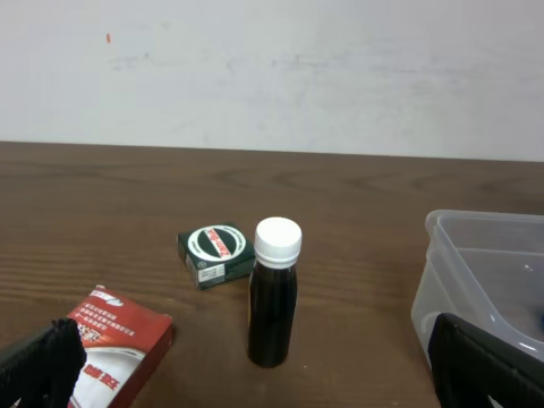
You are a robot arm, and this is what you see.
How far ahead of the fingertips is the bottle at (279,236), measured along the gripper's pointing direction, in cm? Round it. 13 cm or so.
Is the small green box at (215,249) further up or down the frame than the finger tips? The small green box at (215,249) is further up in the frame.
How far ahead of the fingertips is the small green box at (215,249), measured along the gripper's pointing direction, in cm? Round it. 22 cm or so.
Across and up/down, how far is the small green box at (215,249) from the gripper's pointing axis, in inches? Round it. Shift 1 in to the left and 5 in down.
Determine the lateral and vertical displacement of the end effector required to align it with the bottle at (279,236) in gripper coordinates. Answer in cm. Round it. The alignment correction needed for the bottle at (279,236) in the gripper frame is 2 cm to the right and 5 cm down.
